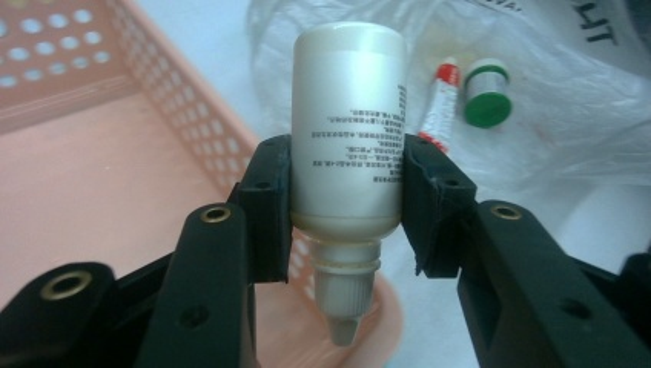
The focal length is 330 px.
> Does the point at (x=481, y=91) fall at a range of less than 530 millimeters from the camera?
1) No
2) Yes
2)
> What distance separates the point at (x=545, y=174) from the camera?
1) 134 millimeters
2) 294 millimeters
2)
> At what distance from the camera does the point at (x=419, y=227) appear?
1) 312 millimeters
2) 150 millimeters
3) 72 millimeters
3)
